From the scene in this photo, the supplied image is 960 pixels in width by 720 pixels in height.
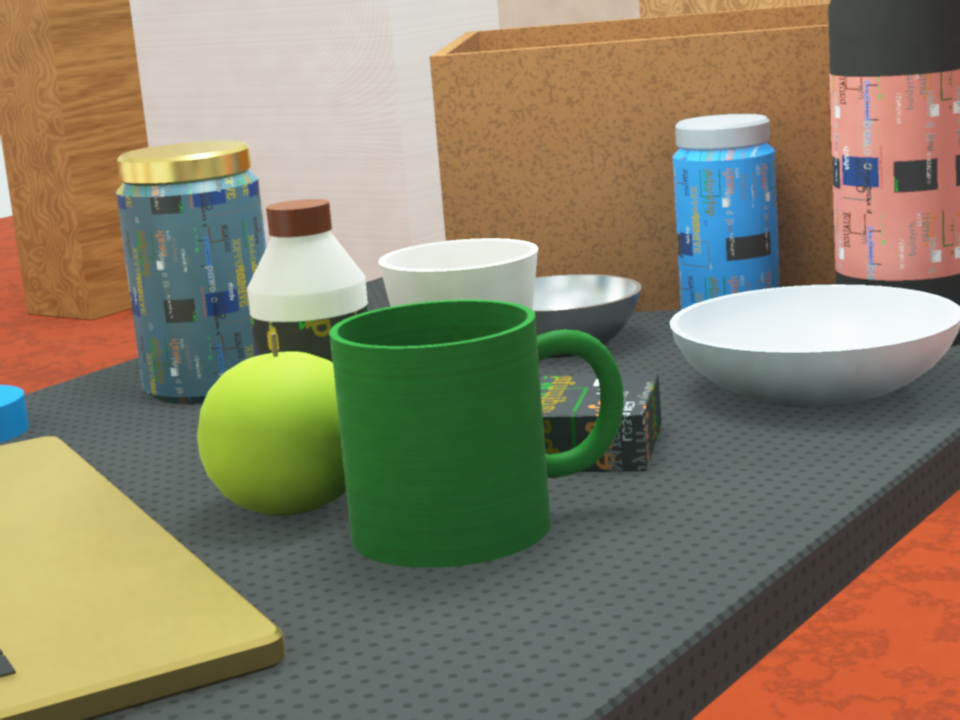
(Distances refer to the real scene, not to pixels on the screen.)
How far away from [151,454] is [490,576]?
0.263 meters

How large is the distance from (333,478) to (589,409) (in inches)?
4.90

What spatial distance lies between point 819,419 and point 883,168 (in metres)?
0.166

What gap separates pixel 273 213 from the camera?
30.45 inches

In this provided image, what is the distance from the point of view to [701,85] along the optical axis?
3.351 ft

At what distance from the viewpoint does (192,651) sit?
1.848 feet

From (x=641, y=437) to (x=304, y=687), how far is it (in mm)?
240

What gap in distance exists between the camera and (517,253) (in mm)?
883

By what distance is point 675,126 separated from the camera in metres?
0.996

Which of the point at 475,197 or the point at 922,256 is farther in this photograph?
the point at 475,197

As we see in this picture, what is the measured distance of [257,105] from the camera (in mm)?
2525

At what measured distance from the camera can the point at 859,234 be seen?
2.984ft

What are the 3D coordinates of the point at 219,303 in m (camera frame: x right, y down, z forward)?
(-0.143, -0.031, 0.910)

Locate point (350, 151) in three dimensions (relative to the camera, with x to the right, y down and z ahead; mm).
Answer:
(-190, -306, 2440)

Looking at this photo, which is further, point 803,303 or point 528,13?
point 528,13

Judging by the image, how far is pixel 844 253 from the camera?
3.030 feet

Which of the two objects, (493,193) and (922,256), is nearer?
(922,256)
